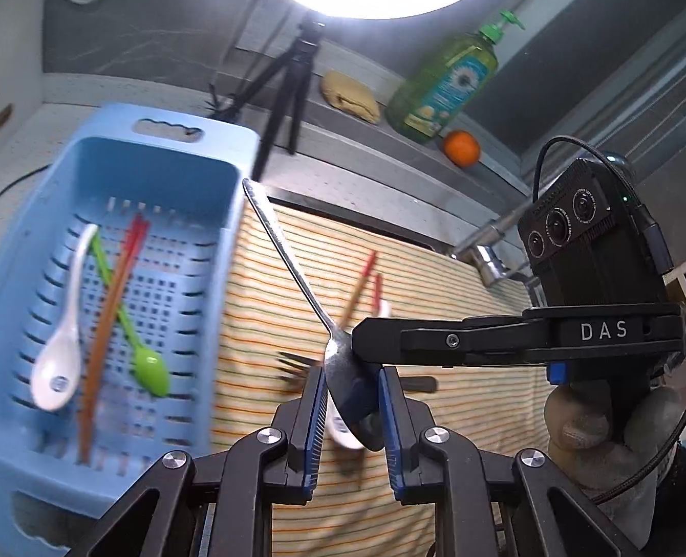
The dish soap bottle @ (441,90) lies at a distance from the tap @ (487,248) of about 26 cm.
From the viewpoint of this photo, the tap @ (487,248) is 46 cm away.
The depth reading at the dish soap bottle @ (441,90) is 40 cm.
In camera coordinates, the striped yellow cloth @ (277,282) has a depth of 28 cm.
